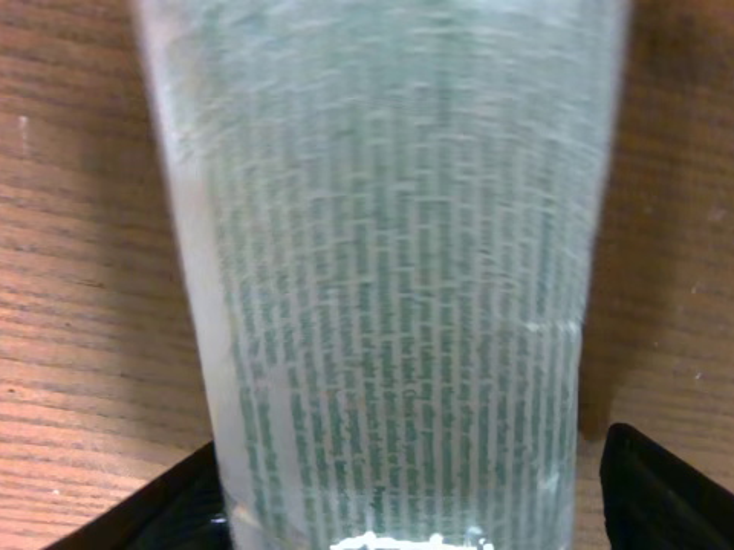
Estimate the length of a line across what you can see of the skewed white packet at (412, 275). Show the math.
Real size ~ 7.2 cm
Opposite edges: (185, 275), (589, 275)
Size in the image = 589 - 185 = 404 px
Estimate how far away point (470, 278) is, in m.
0.08
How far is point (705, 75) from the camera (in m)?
0.08
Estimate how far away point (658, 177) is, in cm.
8.6
